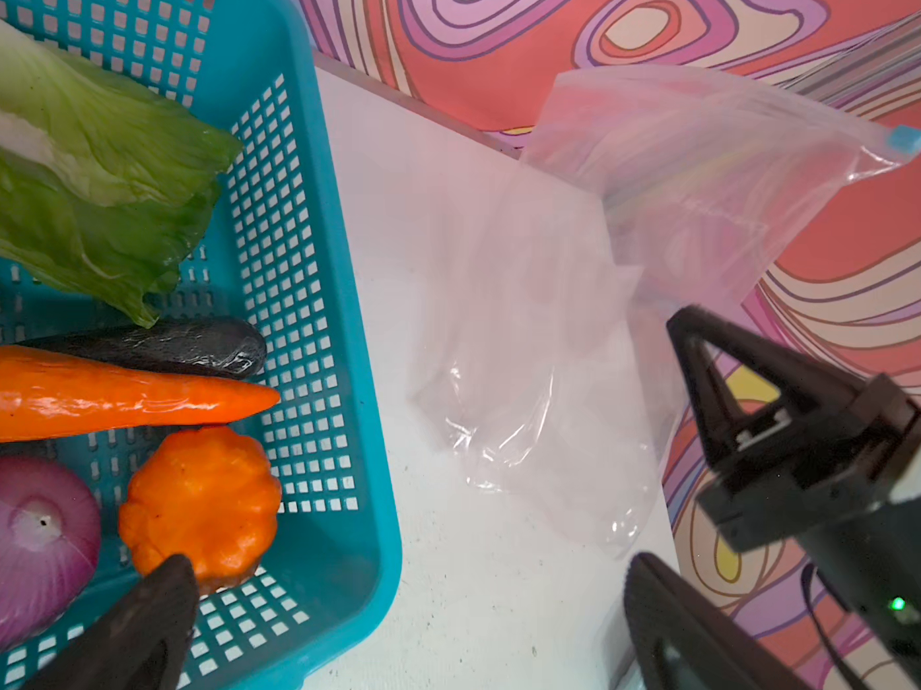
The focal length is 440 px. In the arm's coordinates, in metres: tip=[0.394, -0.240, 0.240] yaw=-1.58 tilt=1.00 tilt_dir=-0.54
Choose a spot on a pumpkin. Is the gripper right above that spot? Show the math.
Pumpkin: at (201, 504)
Spot straight below the gripper: (194, 538)
Error right in the picture ≈ 0.001 m
Error up in the picture ≈ 0.014 m
Picture right, in the arm's axes = (cos(yaw), sin(yaw)) = (cos(-1.58), sin(-1.58)) = (-0.009, -1.000)
Picture up, in the arm's axes = (-sin(yaw), cos(yaw)) = (1.000, -0.009)
Move = error right · picture right + error up · picture up = 0.001 · (-0.009, -1.000) + 0.014 · (1.000, -0.009) = (0.014, -0.001) m
Goal = tip + move = (0.394, -0.240) + (0.014, -0.001) = (0.408, -0.241) m
Length of the move = √(0.014² + (-0.001)²) = 0.014 m
Lined up (within 0.02 m)? 0.014 < 0.02, so yes
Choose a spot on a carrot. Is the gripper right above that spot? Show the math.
Carrot: at (114, 392)
Spot straight below the gripper: (194, 538)
Error right in the picture ≈ -0.045 m
Error up in the picture ≈ 0.062 m
Picture right, in the arm's axes = (cos(yaw), sin(yaw)) = (cos(-1.58), sin(-1.58)) = (-0.009, -1.000)
Picture up, in the arm's axes = (-sin(yaw), cos(yaw)) = (1.000, -0.009)
Move = error right · picture right + error up · picture up = -0.045 · (-0.009, -1.000) + 0.062 · (1.000, -0.009) = (0.062, 0.044) m
Goal = tip + move = (0.394, -0.240) + (0.062, 0.044) = (0.456, -0.196) m
Length of the move = √(0.062² + 0.044²) = 0.076 m
Lined up (within 0.02 m)? 0.076 ≥ 0.02, so no
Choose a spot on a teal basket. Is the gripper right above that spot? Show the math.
Teal basket: at (354, 419)
Spot straight below the gripper: (194, 538)
Error right in the picture ≈ 0.063 m
Error up in the picture ≈ 0.054 m
Picture right, in the arm's axes = (cos(yaw), sin(yaw)) = (cos(-1.58), sin(-1.58)) = (-0.009, -1.000)
Picture up, in the arm's axes = (-sin(yaw), cos(yaw)) = (1.000, -0.009)
Move = error right · picture right + error up · picture up = 0.063 · (-0.009, -1.000) + 0.054 · (1.000, -0.009) = (0.053, -0.063) m
Goal = tip + move = (0.394, -0.240) + (0.053, -0.063) = (0.447, -0.303) m
Length of the move = √(0.053² + (-0.063)²) = 0.082 m
Lined up (within 0.02 m)? 0.082 ≥ 0.02, so no
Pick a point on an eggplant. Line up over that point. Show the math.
Eggplant: at (182, 345)
Spot straight below the gripper: (194, 538)
Error right in the picture ≈ -0.016 m
Error up in the picture ≈ 0.093 m
Picture right, in the arm's axes = (cos(yaw), sin(yaw)) = (cos(-1.58), sin(-1.58)) = (-0.009, -1.000)
Picture up, in the arm's axes = (-sin(yaw), cos(yaw)) = (1.000, -0.009)
Move = error right · picture right + error up · picture up = -0.016 · (-0.009, -1.000) + 0.093 · (1.000, -0.009) = (0.093, 0.015) m
Goal = tip + move = (0.394, -0.240) + (0.093, 0.015) = (0.487, -0.225) m
Length of the move = √(0.093² + 0.015²) = 0.094 m
Lined up to begin with (within 0.02 m)? 0.094 ≥ 0.02, so no
